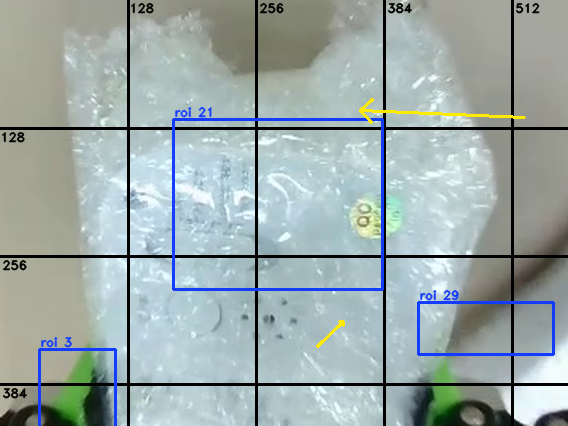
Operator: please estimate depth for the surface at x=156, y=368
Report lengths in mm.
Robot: 119 millimetres, roughly.
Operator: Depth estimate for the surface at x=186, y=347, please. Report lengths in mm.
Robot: Somewhere near 118 millimetres.
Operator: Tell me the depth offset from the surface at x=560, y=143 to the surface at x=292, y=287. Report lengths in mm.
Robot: -110 millimetres.
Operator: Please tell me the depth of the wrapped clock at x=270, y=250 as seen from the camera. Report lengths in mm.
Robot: About 111 millimetres from the camera.
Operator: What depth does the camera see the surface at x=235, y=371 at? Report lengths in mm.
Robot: The camera is 120 millimetres from the surface at x=235, y=371.
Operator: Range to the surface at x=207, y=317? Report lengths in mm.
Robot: Its depth is about 116 millimetres.
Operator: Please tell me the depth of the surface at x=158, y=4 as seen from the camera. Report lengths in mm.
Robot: 203 millimetres, roughly.
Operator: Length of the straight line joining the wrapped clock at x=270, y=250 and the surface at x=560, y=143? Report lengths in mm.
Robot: Close to 168 millimetres.
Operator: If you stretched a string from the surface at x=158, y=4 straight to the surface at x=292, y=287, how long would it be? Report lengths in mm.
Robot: Around 137 millimetres, point to point.
